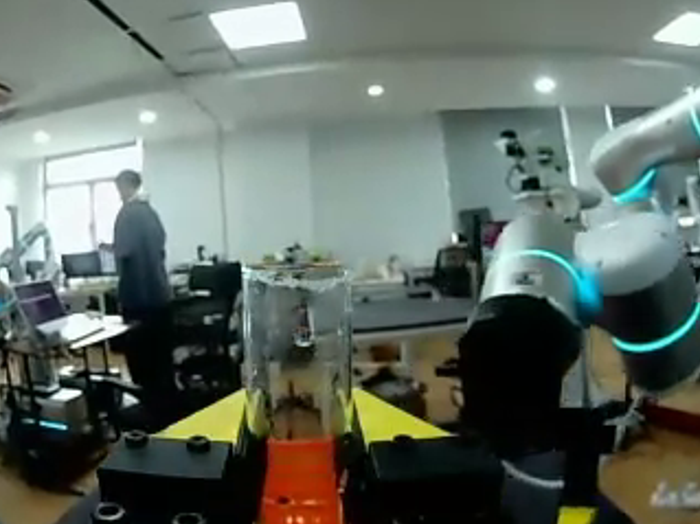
lens-to-point (492,233) distance:
5.2m
depth at point (670,9):
2.7m
line length point (492,233) to point (80,391):
4.5m
